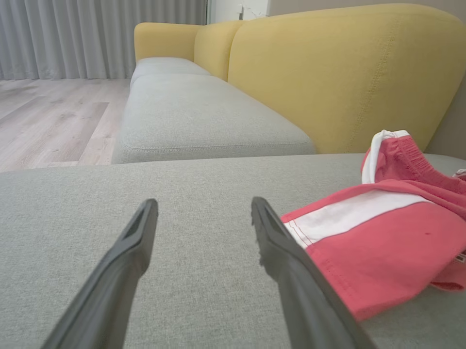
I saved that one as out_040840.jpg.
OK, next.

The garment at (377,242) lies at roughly 21 cm from the camera.
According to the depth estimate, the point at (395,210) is 23 cm from the camera.
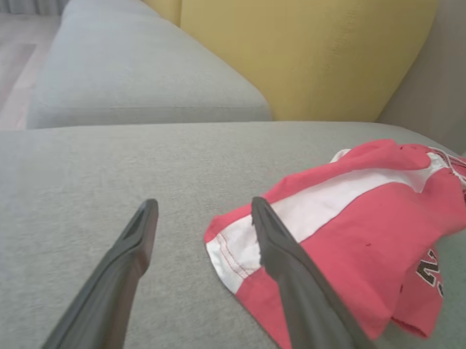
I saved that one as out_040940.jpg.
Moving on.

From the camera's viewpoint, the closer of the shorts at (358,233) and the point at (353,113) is the shorts at (358,233).
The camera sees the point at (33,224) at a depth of 17 cm.
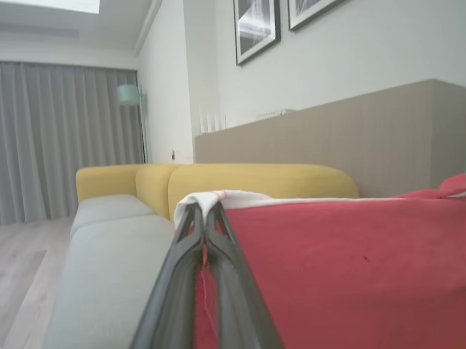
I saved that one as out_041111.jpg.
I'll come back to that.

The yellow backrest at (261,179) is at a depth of 78 cm.
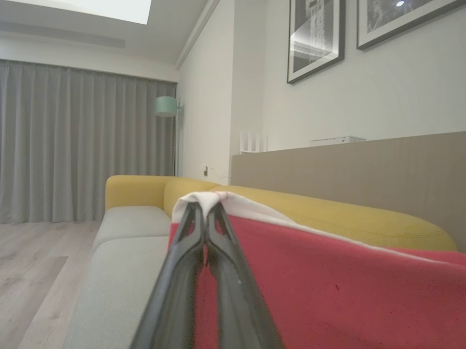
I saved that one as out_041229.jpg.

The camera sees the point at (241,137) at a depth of 183 cm.
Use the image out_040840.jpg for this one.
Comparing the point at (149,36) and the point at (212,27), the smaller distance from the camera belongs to the point at (212,27).
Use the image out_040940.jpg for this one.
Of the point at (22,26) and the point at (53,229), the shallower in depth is the point at (53,229).
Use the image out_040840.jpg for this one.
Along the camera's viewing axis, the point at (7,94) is 212 cm out.
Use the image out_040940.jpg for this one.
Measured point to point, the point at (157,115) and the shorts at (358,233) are 43 cm apart.
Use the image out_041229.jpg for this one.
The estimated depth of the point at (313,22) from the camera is 144 cm.
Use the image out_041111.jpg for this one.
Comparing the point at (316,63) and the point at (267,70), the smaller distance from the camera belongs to the point at (316,63).
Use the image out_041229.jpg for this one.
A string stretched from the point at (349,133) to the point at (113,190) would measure 223 cm.
